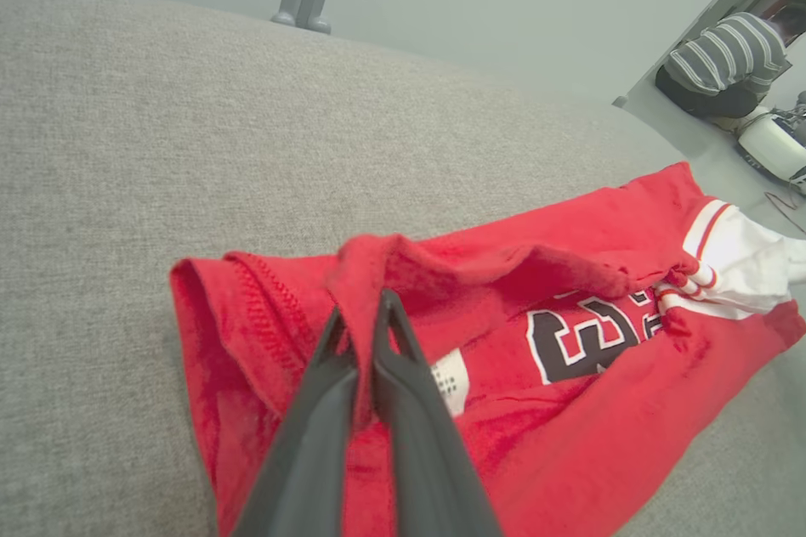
The garment at [734, 56] measures 0.47 meters across.
From the lens, the garment at [734, 56] is about 1.96 meters away.
